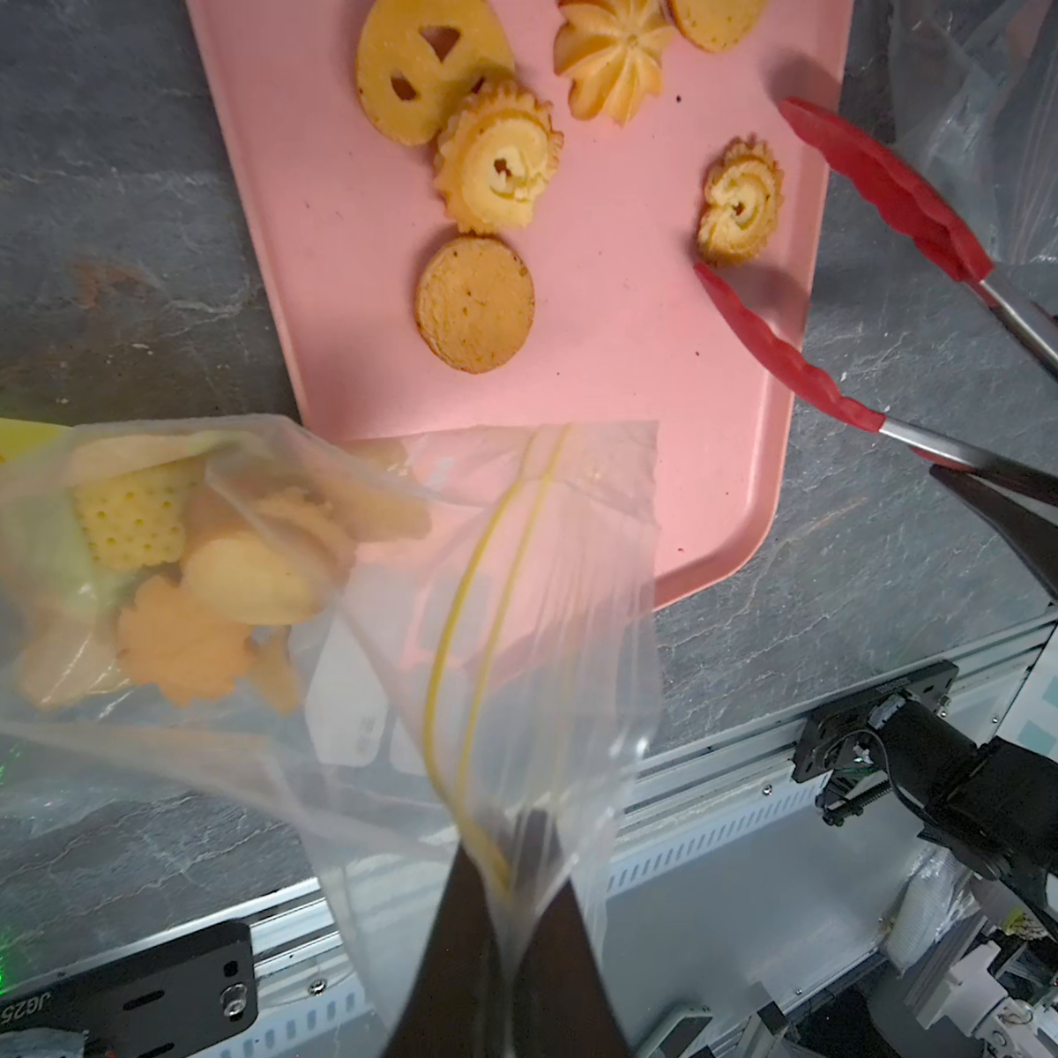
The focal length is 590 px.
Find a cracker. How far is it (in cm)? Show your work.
Location: (476, 280)
Edge pixels: (416, 300), (533, 310)
Apparent size = sqrt((533 - 416)^2 + (310 - 300)^2) = 117 px
Real size ≈ 4.2 cm
Depth = focal length * real size / apparent size = 590 * 4.2 / 117 = 21.2 cm
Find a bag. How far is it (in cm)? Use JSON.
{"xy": [235, 633], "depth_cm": 17.8}
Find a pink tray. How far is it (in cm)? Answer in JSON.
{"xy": [629, 350], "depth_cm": 24.2}
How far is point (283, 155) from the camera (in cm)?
16.2
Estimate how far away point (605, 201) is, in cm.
21.1
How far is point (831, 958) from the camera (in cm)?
79.0
